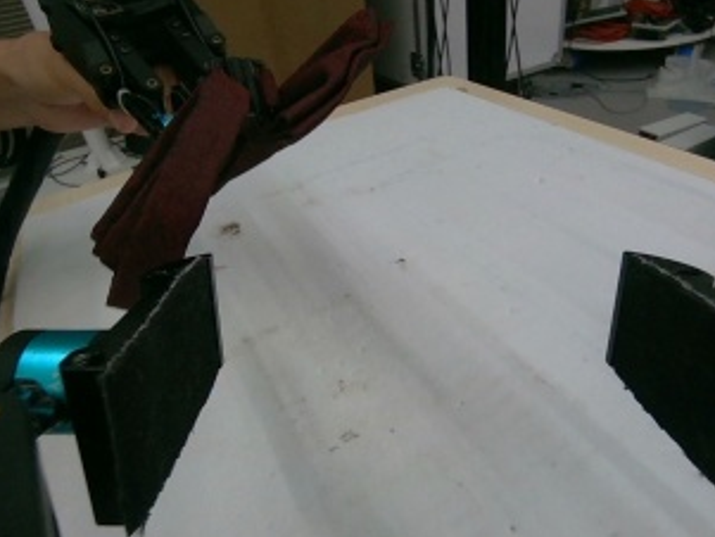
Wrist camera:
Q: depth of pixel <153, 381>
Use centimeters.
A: Around 7.5 cm.
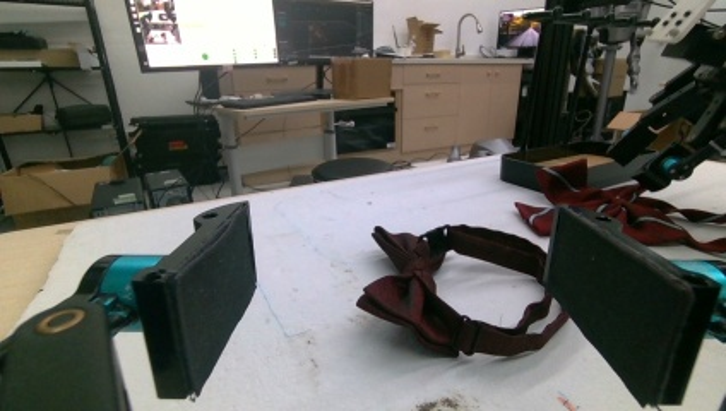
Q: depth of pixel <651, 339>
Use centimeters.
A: Around 6.3 cm.
